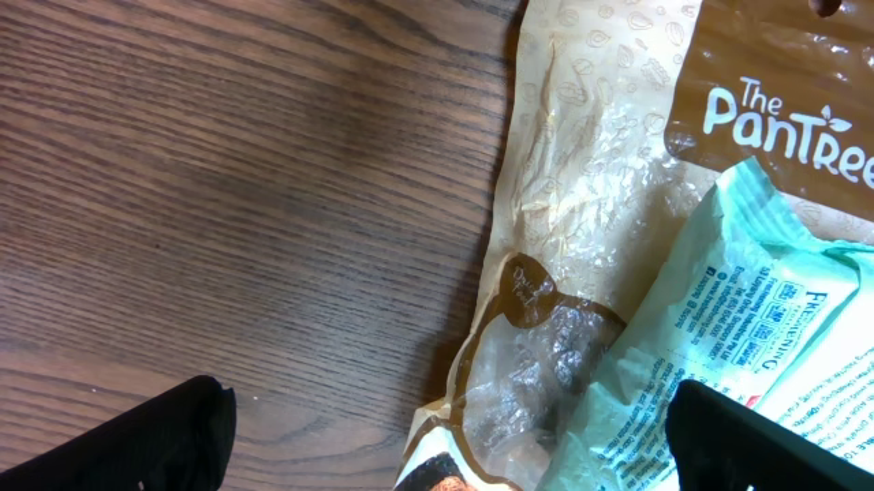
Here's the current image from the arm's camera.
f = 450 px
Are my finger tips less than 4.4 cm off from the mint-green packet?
Nope
